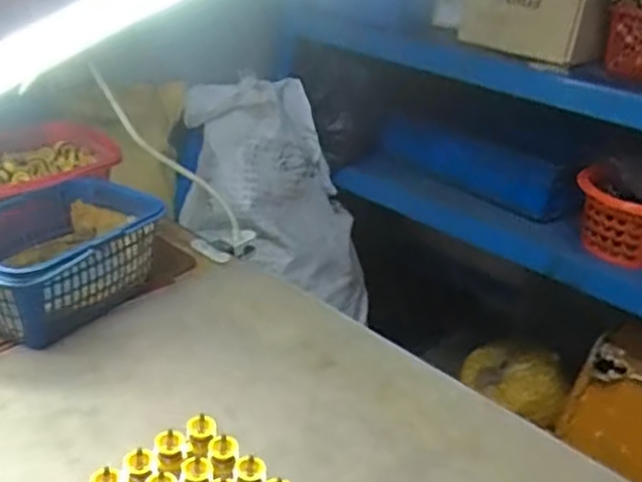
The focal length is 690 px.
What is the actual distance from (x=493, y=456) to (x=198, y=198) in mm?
743

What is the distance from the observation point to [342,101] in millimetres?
1359

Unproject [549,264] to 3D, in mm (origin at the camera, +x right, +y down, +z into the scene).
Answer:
(416, 42, 1283)

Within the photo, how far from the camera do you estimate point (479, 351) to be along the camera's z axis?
1686 millimetres

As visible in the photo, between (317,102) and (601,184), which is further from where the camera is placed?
(317,102)

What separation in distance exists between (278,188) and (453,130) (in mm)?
351

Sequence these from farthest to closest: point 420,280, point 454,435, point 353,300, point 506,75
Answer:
point 420,280 > point 353,300 > point 506,75 > point 454,435

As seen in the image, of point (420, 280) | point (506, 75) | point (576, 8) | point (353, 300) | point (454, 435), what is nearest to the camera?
point (454, 435)

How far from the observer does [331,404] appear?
0.713m

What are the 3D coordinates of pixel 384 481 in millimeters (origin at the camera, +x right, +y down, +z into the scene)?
(57, 220, 639)

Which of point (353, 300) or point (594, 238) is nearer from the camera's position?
point (594, 238)

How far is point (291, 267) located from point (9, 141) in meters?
0.532

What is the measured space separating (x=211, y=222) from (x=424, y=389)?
639mm

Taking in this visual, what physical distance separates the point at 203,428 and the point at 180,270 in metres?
0.367

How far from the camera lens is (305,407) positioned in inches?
27.66

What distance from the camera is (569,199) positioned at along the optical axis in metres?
1.315

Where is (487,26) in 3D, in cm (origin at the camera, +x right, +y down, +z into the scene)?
(29.2, -37.8, 123.3)

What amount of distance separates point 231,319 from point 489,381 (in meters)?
0.943

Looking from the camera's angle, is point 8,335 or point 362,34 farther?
point 362,34

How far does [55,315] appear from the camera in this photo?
73.9 centimetres

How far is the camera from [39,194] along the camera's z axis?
873 millimetres

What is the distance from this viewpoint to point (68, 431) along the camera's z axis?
647mm

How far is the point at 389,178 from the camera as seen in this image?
1447 millimetres
